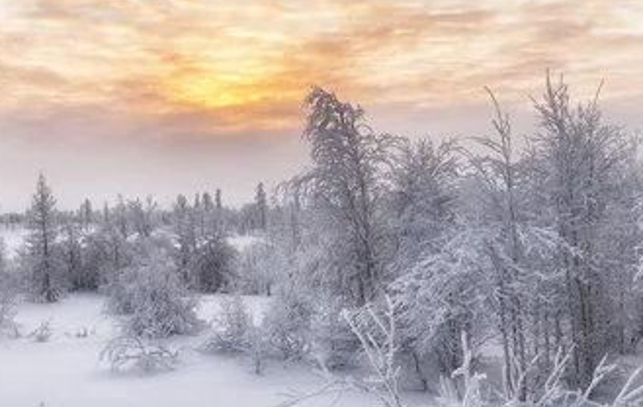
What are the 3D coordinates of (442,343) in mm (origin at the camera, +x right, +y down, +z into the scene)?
(3223, 3783, 18497)

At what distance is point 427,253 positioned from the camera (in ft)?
61.0

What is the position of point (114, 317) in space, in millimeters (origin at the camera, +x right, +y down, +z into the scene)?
(-9578, 5297, 29740)

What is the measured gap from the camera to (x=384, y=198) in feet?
67.8

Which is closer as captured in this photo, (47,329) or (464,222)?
(464,222)

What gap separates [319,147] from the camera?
2088 centimetres

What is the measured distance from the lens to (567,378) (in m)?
18.4

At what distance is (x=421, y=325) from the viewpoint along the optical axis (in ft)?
57.3

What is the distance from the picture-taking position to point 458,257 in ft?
55.7

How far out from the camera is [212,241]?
49.5 meters

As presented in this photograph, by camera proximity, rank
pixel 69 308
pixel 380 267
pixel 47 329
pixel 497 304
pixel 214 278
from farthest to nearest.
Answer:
pixel 214 278
pixel 69 308
pixel 47 329
pixel 380 267
pixel 497 304

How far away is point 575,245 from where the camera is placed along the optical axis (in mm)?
18094

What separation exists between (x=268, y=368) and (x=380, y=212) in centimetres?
580

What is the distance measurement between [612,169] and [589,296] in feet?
13.7

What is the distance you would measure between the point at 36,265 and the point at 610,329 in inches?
1429

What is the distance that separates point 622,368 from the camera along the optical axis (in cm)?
1949

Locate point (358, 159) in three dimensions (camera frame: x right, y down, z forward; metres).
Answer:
(1.10, -1.36, 20.63)

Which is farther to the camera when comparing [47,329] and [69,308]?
[69,308]

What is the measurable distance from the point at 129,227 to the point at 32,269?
110ft

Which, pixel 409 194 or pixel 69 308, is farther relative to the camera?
pixel 69 308

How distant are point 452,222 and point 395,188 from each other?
2318 mm

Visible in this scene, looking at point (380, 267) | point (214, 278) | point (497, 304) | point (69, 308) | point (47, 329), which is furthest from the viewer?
point (214, 278)

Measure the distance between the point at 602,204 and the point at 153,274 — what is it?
16.2m
